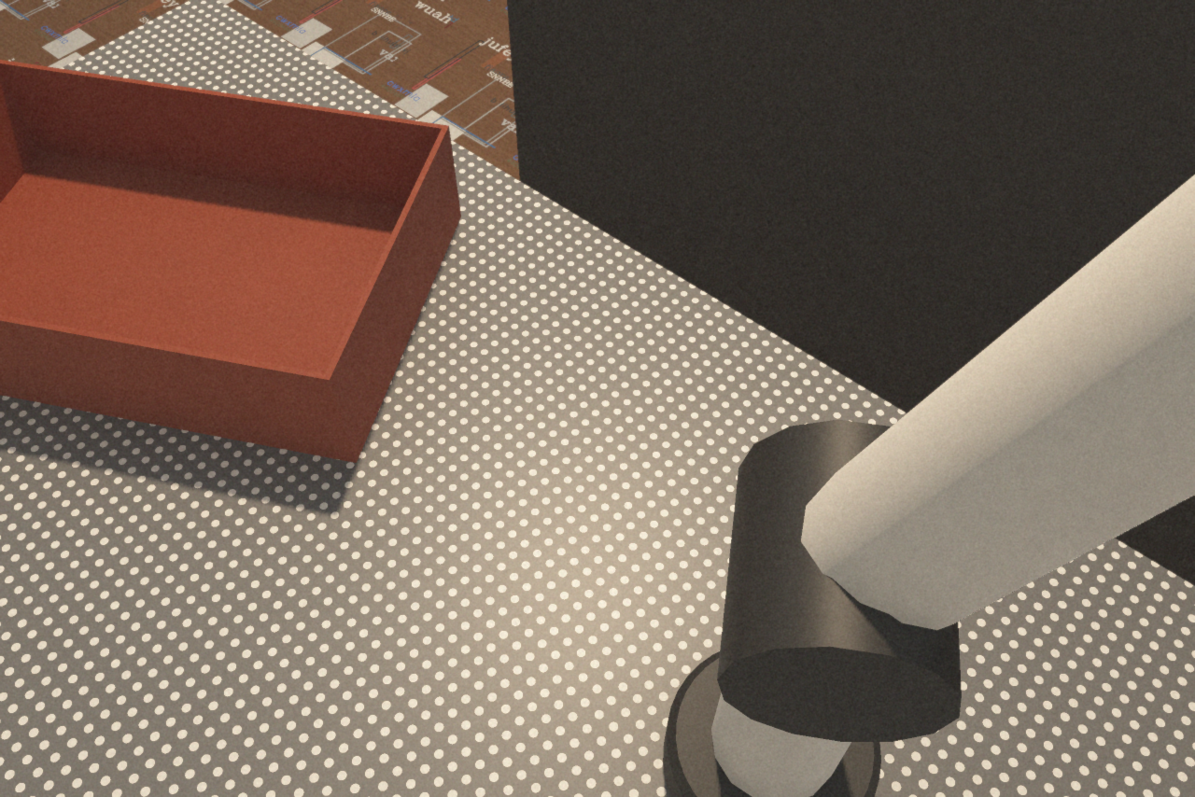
Depth-wise, pixel (116, 185) or pixel (417, 235): which comes first? Answer in a sentence. Of pixel (116, 185) and pixel (417, 235), nearest the camera position is pixel (417, 235).
camera to pixel (342, 155) distance pls
Tell me briefly. Pixel (342, 155) has a depth from the camera of 67.7cm.
What's the range from the camera to pixel (121, 396)? Tell me briefly. The image puts pixel (121, 396) at a depth of 58.2cm.
What's the z-distance of pixel (316, 173) from the camera? Answer in a sentence. From where the picture was taken, pixel (316, 173) is about 69.5cm away.
How far off is pixel (417, 235) from pixel (342, 155)? Answer in a sentence. The segment joining pixel (342, 155) and pixel (417, 235) has a length of 10.2cm.
pixel (78, 770) vs pixel (820, 720), which is further away
Answer in a sentence. Checking pixel (78, 770) against pixel (820, 720), the farther from the camera turns out to be pixel (78, 770).
